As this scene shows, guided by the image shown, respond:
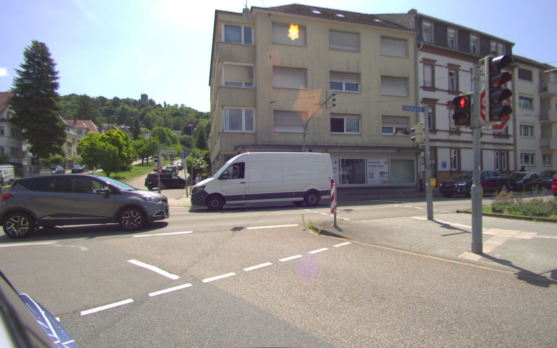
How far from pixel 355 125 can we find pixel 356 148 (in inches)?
110

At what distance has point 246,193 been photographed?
12616 millimetres

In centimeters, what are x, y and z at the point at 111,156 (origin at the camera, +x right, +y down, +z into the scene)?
(-1975, -191, 3514)

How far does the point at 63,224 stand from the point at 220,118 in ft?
45.5

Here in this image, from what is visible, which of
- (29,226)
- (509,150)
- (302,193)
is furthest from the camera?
(509,150)

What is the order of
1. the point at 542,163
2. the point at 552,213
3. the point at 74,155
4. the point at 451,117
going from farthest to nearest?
the point at 74,155
the point at 542,163
the point at 451,117
the point at 552,213

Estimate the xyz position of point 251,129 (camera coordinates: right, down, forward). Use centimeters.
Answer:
(-170, -322, 2179)

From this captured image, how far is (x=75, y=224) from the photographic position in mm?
7448

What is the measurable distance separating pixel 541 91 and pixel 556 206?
2994cm

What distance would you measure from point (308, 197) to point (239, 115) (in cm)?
1130

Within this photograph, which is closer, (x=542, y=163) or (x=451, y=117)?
(x=451, y=117)

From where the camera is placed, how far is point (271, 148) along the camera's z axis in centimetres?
1828

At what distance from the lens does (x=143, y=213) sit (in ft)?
27.3

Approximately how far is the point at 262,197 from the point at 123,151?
31.1 metres

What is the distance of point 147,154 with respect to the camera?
7355 cm

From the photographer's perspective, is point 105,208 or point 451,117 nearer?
point 105,208

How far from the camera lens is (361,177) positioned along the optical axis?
87.5ft

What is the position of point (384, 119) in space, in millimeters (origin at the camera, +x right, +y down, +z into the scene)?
(8393, -3979, 22041)

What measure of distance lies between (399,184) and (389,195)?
8.54 feet

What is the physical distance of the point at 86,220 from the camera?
7544mm

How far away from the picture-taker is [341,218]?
30.0 ft

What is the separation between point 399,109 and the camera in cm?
2209
